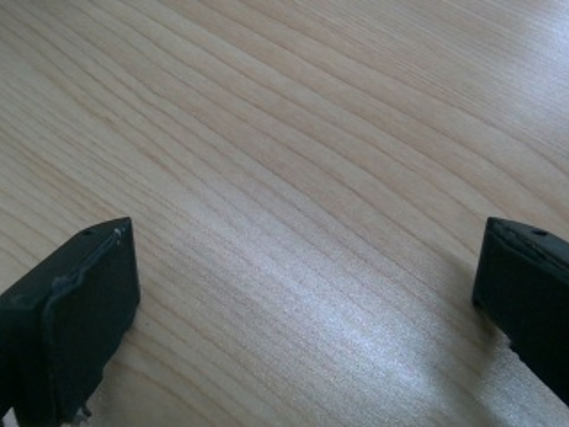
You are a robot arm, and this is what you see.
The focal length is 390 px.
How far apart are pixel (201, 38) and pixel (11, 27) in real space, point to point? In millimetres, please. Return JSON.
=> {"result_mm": 76}
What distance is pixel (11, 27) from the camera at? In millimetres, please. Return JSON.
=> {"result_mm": 147}
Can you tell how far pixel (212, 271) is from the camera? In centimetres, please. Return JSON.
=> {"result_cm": 10.3}
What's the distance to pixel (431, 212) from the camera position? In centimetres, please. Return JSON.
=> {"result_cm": 11.3}
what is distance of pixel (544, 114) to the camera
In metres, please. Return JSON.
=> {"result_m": 0.131}
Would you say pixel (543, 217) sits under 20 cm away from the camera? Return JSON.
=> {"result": true}
